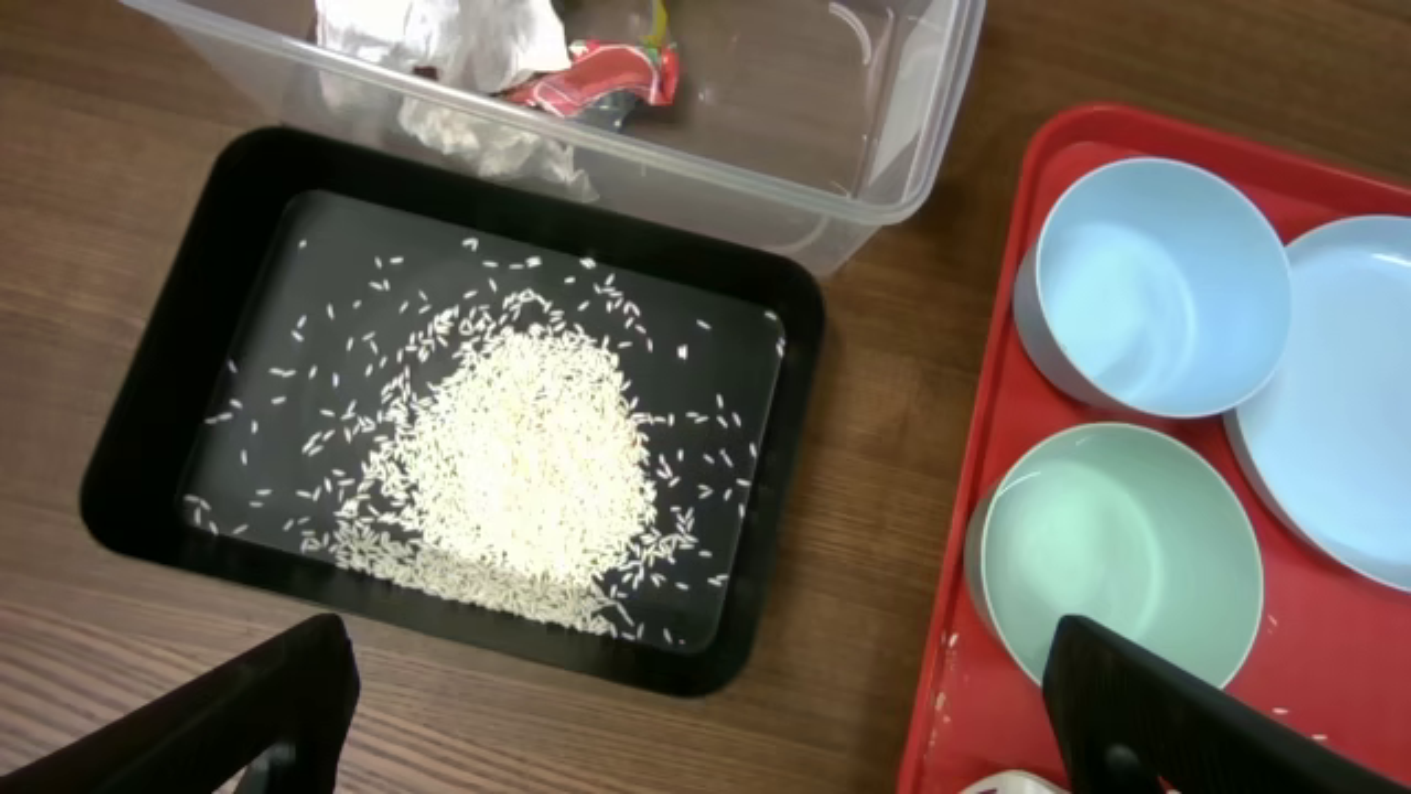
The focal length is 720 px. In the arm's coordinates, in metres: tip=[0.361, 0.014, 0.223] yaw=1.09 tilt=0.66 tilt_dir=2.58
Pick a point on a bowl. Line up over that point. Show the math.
Bowl: pixel (1154, 296)
Where the gripper would land: (671, 576)
Offset right in the image ≈ 0.241 m
Offset up in the image ≈ 0.139 m
Image right, in the arm's axes = (cos(yaw), sin(yaw)) = (cos(1.09), sin(1.09)) = (0.462, 0.887)
Image up, in the arm's axes = (-sin(yaw), cos(yaw)) = (-0.887, 0.462)
Move = offset right × image right + offset up × image up = 0.241 × (0.462, 0.887) + 0.139 × (-0.887, 0.462) = (-0.012, 0.278) m
Goal = tip + move = (0.361, 0.014) + (-0.012, 0.278) = (0.349, 0.292) m
Distance to move = √((-0.012)² + 0.278²) = 0.278 m
Lined up to begin with (within 0.02 m)? 0.278 ≥ 0.02, so no
